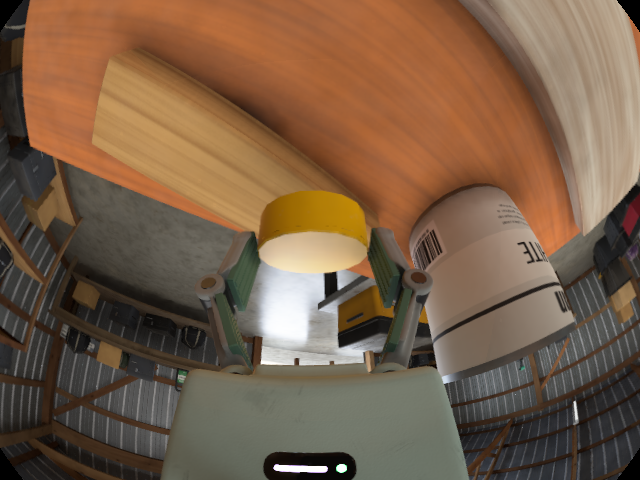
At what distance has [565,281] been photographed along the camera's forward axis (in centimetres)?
302.0

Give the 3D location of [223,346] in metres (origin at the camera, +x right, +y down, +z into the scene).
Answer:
(-0.034, 0.038, 0.071)

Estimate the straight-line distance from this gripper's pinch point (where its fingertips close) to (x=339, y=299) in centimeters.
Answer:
106.4

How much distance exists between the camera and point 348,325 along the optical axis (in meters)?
1.069

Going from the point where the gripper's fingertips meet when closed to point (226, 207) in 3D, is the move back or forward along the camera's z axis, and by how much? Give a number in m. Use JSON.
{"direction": "forward", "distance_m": 0.060}

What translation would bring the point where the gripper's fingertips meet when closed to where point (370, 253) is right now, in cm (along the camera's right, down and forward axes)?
(3.5, 0.0, 0.4)

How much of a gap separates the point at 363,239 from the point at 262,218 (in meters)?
0.056

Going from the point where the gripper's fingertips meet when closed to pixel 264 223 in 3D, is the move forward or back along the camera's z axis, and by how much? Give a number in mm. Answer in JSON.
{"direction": "back", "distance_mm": 18}

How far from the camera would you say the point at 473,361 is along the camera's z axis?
14.4 centimetres

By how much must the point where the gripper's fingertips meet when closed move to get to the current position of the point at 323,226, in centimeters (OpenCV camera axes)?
(0.5, -1.5, -3.1)

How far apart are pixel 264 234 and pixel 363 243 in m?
0.051

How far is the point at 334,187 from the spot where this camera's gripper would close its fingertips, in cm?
9.3

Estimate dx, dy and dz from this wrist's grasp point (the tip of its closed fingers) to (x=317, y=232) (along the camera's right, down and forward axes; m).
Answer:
(0.003, -0.012, -0.032)

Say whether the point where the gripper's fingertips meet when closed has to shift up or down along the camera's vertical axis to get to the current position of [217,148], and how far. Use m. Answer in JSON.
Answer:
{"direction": "up", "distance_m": 0.076}

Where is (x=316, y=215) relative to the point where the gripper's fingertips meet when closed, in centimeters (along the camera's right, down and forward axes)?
(0.2, -2.0, -3.0)

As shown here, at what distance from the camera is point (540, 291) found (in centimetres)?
12.9

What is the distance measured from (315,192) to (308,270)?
0.060m

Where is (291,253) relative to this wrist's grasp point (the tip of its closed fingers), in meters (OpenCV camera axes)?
(-0.012, -0.001, -0.010)

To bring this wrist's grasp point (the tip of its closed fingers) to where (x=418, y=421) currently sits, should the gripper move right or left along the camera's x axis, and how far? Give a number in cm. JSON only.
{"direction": "right", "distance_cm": 2.6}

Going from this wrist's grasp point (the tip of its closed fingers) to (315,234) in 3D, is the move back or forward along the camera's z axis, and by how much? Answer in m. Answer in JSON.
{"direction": "back", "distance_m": 0.030}
